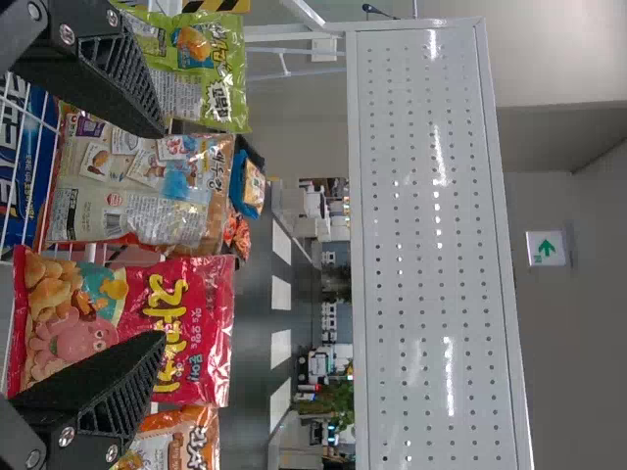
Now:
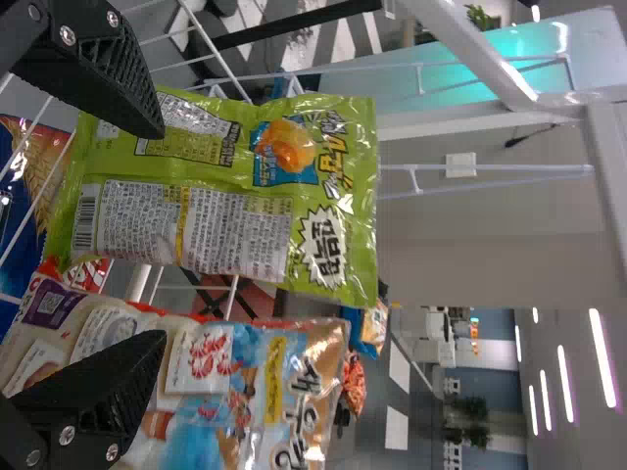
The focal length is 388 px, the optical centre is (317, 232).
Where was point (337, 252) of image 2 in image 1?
[226, 105]
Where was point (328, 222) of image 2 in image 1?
[220, 89]
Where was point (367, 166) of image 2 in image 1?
[239, 58]
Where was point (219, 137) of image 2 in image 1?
[154, 38]
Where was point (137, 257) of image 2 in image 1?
hidden
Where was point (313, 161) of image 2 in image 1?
[210, 54]
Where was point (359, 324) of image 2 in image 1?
[241, 188]
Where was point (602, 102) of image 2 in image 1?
[351, 30]
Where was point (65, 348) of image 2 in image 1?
[106, 144]
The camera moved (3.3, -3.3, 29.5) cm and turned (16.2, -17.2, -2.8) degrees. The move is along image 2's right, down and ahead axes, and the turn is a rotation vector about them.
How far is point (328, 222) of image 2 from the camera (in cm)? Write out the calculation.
In image 1: (220, 89)
Lens distortion: small
Without the rotation = (220, 89) rotated by (-16.2, 17.2, 2.8) degrees = (345, 206)
Parallax in x = 345 - 328 = 17 px
Pixels from centre = 345 - 317 = 28 px
Depth = (focal length * move right - pixels from centre * move ahead) / parallax = (388 * 3.3 - 28 * 29.5) / 17 = (1280.4 - 826) / 17 = 454.4 / 17 = 26.7 cm
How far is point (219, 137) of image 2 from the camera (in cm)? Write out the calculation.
In image 1: (154, 38)
Lens distortion: small
Without the rotation = (154, 38) rotated by (-16.2, 17.2, 2.8) degrees = (293, 166)
Parallax in x = 293 - 219 = 74 px
Pixels from centre = 293 - 317 = -24 px
Depth = (focal length * move right - pixels from centre * move ahead) / parallax = (388 * 3.3 - (-24) * 29.5) / 74 = (1280.4 - (-708)) / 74 = 1988.4 / 74 = 26.9 cm
